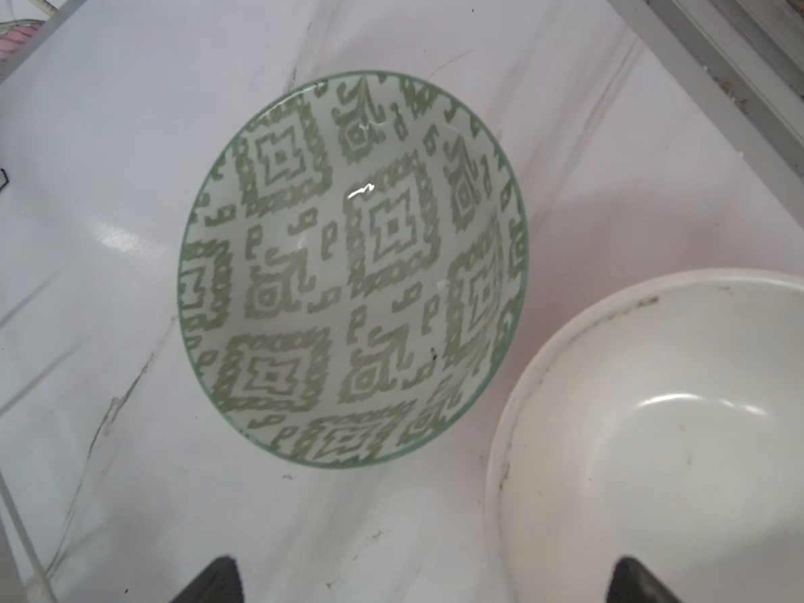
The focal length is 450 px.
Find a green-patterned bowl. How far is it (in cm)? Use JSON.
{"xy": [350, 270], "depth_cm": 19.2}
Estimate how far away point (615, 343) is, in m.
0.132
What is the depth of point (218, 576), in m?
0.087
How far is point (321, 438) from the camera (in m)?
0.146
